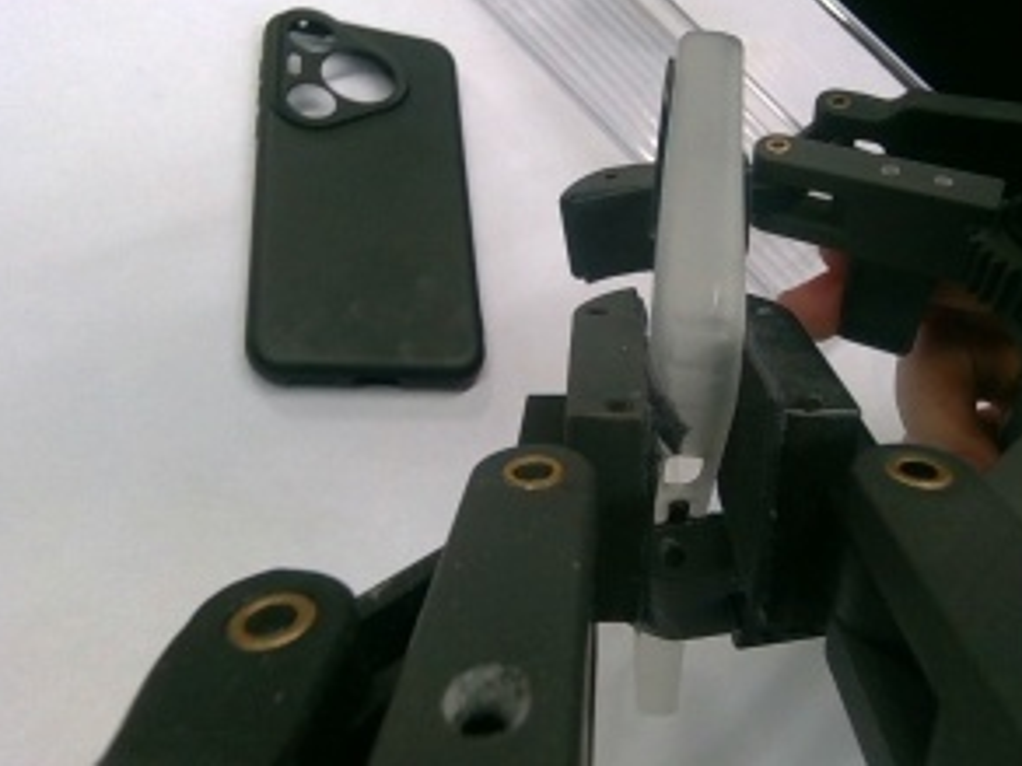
required jaw opening for the black phone located at (358, 204):
7.4 cm
camera range to the black phone located at (358, 204):
27.3 cm
